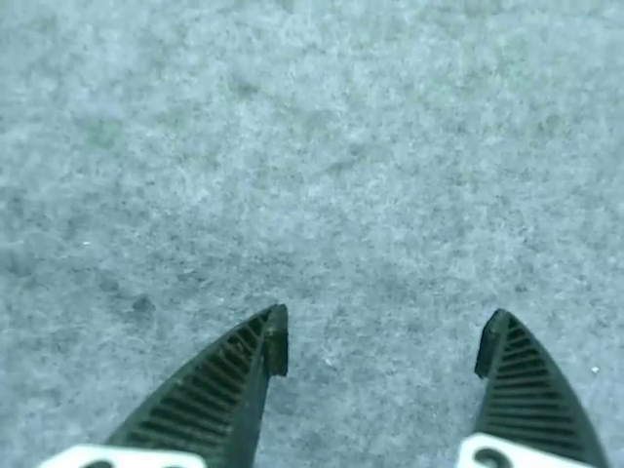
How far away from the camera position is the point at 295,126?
0.138 m

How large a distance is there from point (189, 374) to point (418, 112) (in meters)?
0.103

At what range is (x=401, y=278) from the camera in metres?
0.137

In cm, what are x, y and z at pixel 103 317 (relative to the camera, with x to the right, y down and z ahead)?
(-6.5, 2.5, 13.0)

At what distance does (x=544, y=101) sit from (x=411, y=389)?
10.2 centimetres

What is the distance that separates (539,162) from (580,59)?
3.9cm

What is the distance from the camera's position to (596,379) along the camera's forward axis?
13.9cm

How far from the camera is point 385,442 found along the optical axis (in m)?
0.133

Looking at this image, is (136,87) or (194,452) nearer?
(194,452)

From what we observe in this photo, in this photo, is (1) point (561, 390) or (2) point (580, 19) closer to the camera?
(1) point (561, 390)

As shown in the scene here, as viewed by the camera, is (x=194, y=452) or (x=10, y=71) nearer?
(x=194, y=452)

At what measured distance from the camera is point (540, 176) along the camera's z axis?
0.469 ft

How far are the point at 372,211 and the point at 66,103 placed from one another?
9.9cm

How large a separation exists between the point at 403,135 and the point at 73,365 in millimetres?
121

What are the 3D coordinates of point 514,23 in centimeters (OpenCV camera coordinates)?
(6.4, -7.0, 14.7)

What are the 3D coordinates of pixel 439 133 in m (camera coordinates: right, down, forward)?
(0.038, -0.033, 0.142)

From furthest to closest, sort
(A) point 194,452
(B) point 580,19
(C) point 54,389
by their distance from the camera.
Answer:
(B) point 580,19 → (C) point 54,389 → (A) point 194,452

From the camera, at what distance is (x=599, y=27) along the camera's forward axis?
14.9 centimetres

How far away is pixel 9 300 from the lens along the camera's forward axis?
12.9 cm

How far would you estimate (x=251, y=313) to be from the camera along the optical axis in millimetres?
133

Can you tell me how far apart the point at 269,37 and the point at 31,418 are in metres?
0.135

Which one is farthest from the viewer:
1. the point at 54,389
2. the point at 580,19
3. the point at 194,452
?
the point at 580,19

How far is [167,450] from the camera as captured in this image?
3.10 inches
